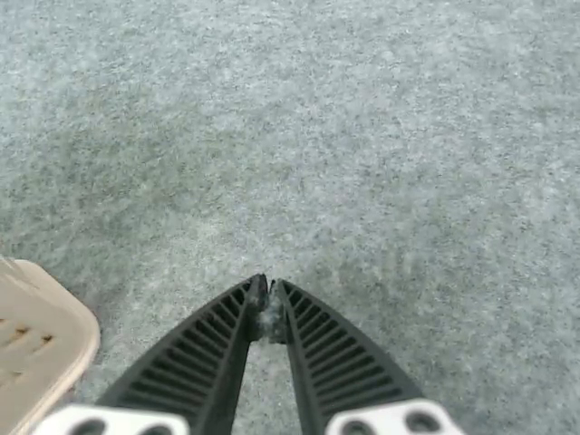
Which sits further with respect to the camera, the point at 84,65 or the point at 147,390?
the point at 84,65

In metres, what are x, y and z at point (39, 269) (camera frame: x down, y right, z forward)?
(0.024, -0.124, 0.195)

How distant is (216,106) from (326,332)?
17.1cm

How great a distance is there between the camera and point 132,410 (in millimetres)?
77

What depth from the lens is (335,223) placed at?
7.91 inches

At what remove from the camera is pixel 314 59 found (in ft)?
0.826

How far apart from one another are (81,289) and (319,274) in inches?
4.41

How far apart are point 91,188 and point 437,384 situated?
0.634ft

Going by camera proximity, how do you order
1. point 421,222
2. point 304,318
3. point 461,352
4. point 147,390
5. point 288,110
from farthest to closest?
point 288,110 > point 421,222 > point 461,352 > point 304,318 > point 147,390

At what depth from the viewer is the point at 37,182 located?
22.2cm

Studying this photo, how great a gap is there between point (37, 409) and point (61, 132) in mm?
148

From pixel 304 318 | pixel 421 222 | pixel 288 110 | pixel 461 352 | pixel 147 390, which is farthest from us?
pixel 288 110

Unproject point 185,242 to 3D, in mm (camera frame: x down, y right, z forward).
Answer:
(12, -56, 201)

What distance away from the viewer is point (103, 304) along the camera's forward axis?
18.9 cm

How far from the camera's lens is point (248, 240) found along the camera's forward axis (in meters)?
0.199

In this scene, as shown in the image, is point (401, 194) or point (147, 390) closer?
point (147, 390)

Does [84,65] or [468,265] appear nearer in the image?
[468,265]

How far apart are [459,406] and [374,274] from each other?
62mm

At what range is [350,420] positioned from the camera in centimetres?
7.5

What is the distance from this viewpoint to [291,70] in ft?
0.815

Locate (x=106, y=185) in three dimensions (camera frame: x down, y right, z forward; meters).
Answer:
(-0.018, -0.102, 0.218)

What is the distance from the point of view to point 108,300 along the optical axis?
18.9 cm

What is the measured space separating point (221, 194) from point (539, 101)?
18.3 cm
